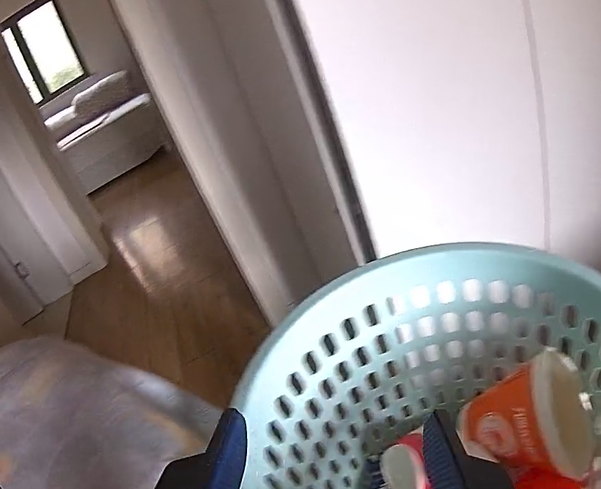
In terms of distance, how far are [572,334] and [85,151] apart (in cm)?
375.2

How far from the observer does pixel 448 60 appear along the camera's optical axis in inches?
21.56

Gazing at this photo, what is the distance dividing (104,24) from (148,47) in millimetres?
4331

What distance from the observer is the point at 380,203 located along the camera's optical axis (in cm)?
60.3

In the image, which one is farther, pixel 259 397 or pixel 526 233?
pixel 526 233

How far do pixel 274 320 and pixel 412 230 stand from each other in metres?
0.81

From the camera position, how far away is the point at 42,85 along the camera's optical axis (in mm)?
4361

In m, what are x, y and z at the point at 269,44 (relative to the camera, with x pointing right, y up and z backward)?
(-0.046, 0.275, -0.584)

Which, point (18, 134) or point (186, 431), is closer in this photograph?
point (186, 431)

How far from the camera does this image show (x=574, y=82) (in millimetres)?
633

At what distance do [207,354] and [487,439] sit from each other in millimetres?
1258

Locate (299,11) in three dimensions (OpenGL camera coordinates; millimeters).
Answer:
(-6, 260, -461)

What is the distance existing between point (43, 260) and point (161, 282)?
2.728 feet

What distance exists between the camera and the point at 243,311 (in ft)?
5.20

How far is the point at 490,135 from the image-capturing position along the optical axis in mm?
624

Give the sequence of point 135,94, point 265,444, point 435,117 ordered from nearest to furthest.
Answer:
point 265,444, point 435,117, point 135,94

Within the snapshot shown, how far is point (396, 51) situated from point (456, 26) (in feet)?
0.33

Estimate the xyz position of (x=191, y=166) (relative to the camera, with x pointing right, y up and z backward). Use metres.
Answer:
(-0.266, 0.194, -1.086)

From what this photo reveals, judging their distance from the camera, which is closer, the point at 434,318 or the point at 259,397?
the point at 259,397

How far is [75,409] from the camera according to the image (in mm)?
272

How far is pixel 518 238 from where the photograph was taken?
0.74m

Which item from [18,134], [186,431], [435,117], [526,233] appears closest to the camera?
[186,431]

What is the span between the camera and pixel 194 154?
107.6cm
